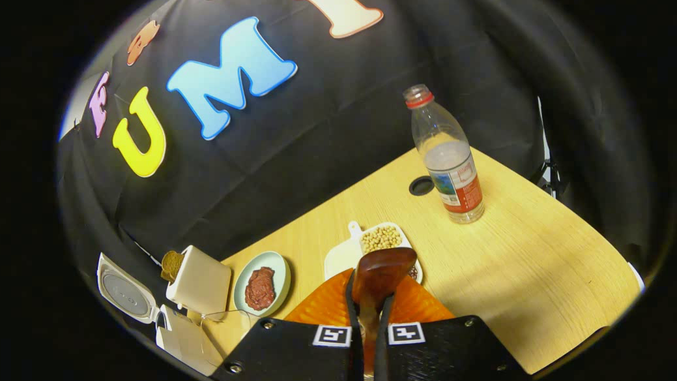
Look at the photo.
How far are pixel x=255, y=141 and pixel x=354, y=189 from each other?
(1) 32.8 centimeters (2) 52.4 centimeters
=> 1
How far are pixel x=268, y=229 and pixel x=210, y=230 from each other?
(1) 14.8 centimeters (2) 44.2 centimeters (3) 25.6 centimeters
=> 3
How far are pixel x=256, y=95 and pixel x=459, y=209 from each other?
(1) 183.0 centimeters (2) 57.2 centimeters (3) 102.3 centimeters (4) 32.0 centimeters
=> 2
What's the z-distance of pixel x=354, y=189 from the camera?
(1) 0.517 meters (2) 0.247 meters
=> 1
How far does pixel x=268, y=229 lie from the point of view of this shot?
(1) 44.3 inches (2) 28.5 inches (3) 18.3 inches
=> 2
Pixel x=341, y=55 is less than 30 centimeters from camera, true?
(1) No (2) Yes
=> 1
